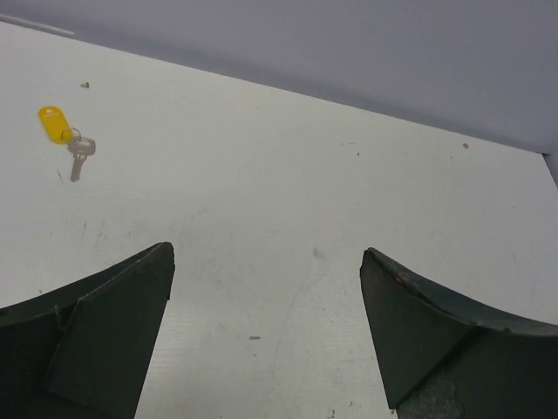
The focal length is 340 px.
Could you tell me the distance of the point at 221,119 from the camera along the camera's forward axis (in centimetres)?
45.2

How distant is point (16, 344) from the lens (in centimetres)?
6.2

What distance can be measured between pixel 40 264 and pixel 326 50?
0.433m

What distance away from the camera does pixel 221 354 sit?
33.5cm

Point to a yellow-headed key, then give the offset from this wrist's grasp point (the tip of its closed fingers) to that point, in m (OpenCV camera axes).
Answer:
(54, 124), offset (-0.231, -0.111, 0.210)

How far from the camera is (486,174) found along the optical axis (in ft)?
2.116

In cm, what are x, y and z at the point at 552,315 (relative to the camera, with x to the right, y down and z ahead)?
(44.9, 16.6, 55.3)

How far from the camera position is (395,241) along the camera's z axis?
0.485 m

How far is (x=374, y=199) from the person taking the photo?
19.74 inches

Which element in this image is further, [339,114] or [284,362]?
[339,114]

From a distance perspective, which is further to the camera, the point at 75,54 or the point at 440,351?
the point at 75,54

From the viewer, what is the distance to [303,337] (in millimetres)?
375

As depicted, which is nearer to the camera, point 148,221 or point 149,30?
point 148,221

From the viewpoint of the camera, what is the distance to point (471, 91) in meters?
0.579

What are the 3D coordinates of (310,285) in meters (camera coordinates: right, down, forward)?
(0.040, 0.085, 0.404)

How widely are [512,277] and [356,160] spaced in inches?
12.73

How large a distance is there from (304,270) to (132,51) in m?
0.368

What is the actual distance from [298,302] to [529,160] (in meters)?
0.661
